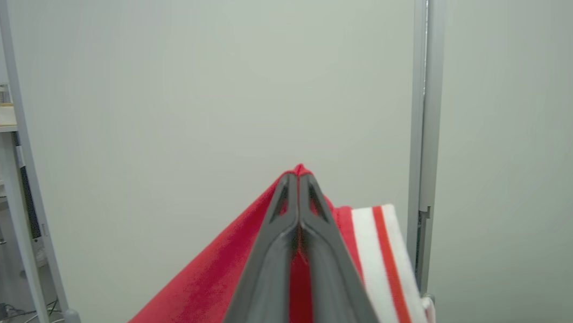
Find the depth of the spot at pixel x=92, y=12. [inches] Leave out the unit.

23.6

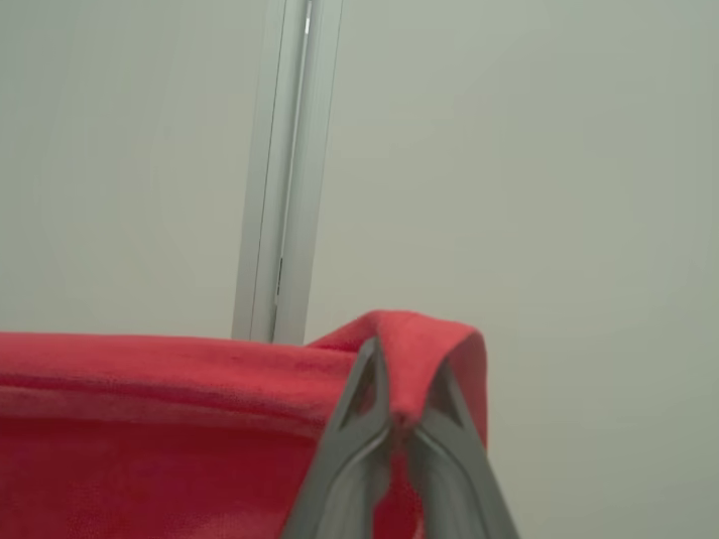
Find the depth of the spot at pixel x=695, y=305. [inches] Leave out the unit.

16.1

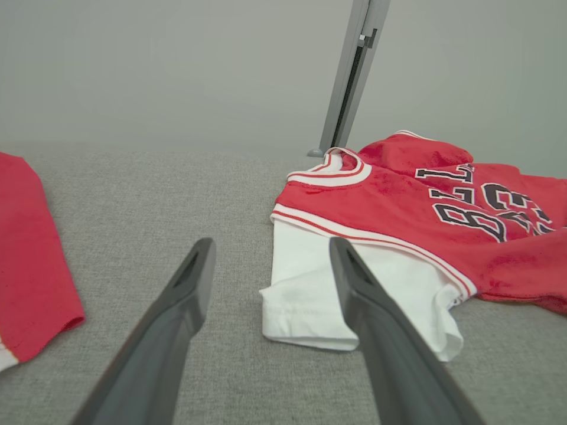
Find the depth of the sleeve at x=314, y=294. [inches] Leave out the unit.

6.9

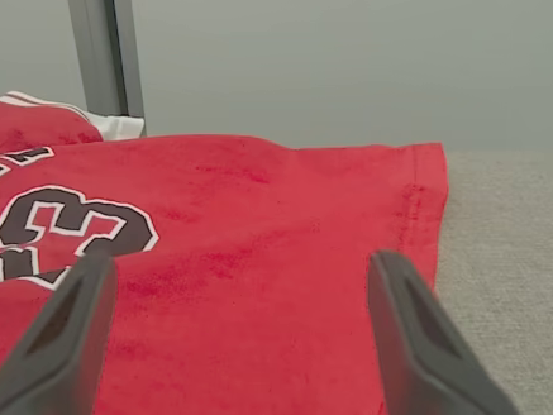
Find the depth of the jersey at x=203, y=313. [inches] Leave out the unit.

9.4

